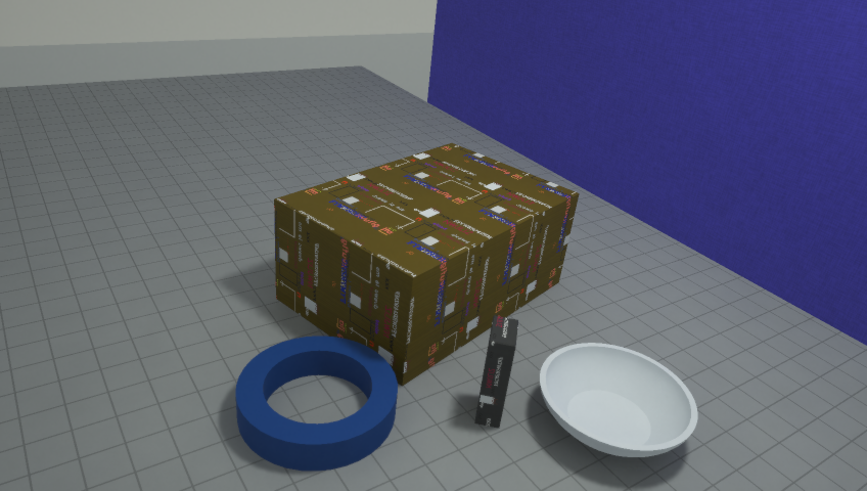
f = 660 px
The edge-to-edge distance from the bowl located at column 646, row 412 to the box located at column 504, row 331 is 0.023 m.
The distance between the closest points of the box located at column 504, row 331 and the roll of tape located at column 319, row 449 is 0.058 m.
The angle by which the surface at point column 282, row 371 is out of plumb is 0 deg.
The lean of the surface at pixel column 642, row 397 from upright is 49 deg.
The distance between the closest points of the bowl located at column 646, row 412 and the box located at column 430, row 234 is 0.075 m.
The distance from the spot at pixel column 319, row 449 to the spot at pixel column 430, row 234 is 0.182 m.
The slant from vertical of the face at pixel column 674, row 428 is 40 deg.
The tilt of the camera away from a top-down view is 61 deg.
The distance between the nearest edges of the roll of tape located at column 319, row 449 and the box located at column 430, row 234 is 0.007 m.
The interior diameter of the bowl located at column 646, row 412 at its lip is 0.104 m.
